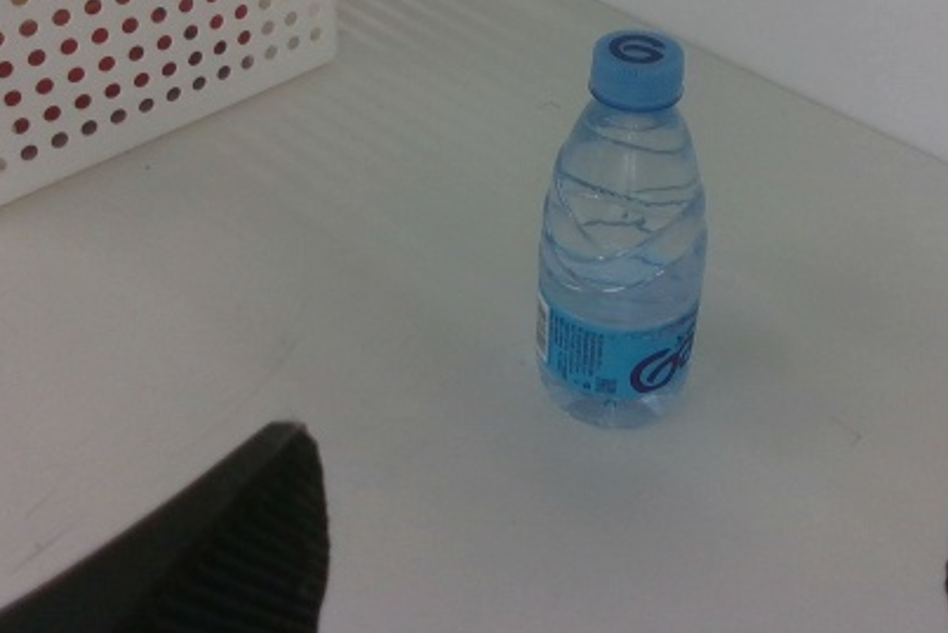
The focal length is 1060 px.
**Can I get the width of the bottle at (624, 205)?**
59 mm

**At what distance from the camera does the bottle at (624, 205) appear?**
369 mm

